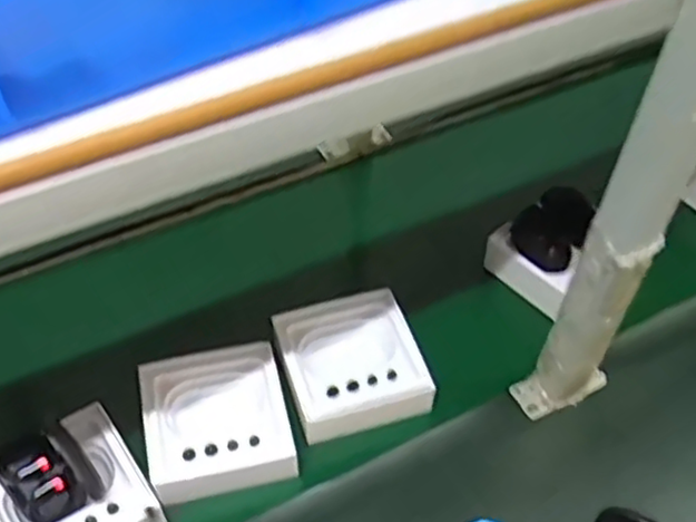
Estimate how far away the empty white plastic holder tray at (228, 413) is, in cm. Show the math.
Opposite edges: (144, 438), (286, 405)
Physical size ≈ 14.4 cm
Apparent size = √((286 − 144)² + (438 − 405)²) = 146 px
Focal length ≈ 740 px
Depth = focal length × physical size / apparent size = 740 × 14.4 / 146 = 73.0 cm
